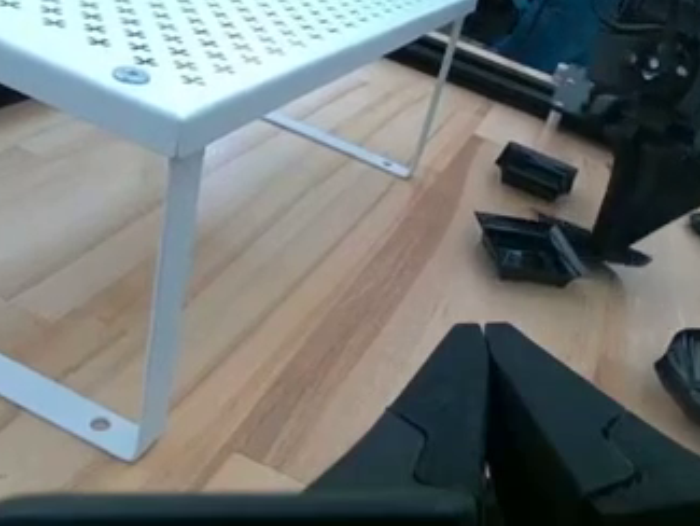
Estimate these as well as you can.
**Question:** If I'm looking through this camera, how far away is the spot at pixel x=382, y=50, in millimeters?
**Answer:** ~313 millimeters

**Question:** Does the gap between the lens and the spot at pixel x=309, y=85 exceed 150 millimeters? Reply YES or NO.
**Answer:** YES

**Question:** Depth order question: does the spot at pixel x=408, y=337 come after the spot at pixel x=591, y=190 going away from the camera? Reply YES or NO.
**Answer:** NO

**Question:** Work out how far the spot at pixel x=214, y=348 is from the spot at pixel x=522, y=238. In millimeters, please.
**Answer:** ~224 millimeters

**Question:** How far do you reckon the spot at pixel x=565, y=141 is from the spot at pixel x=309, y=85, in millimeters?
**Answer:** ~489 millimeters

